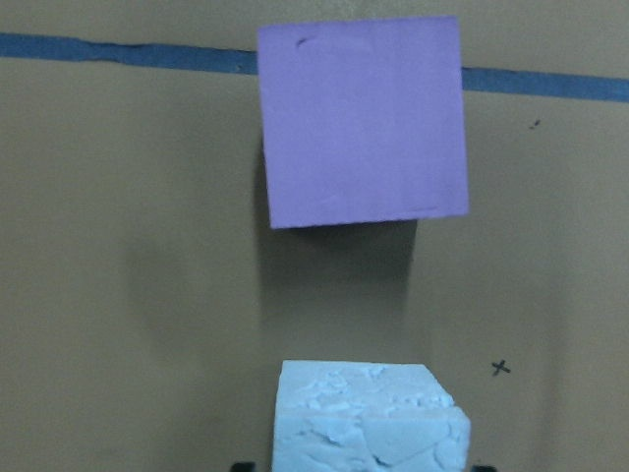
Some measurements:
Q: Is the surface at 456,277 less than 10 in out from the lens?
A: yes
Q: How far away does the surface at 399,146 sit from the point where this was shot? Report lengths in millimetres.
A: That's 134 mm.
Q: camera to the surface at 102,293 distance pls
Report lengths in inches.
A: 7.5 in.
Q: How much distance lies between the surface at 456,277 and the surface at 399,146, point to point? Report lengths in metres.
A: Around 0.084 m.
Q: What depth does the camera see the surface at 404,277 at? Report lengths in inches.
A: 7.7 in.
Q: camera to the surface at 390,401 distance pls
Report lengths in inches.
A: It's roughly 6.1 in from the lens.
